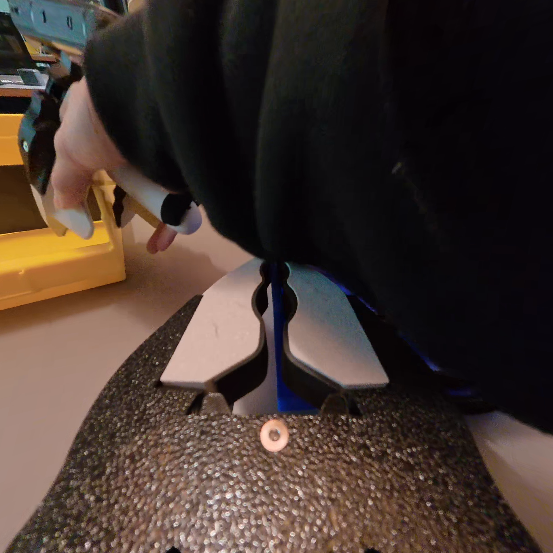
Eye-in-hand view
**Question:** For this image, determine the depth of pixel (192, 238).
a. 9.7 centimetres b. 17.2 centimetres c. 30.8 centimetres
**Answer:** c. 30.8 centimetres

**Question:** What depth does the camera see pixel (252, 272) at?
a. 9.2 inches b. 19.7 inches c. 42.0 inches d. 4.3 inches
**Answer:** d. 4.3 inches

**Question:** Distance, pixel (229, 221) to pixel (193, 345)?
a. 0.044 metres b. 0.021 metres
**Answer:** a. 0.044 metres

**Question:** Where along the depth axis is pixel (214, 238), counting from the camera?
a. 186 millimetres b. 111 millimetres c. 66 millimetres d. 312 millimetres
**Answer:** d. 312 millimetres

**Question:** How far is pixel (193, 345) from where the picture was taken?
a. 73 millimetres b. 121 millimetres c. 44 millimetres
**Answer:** a. 73 millimetres

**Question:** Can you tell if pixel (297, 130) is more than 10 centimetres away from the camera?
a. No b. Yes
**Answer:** a. No

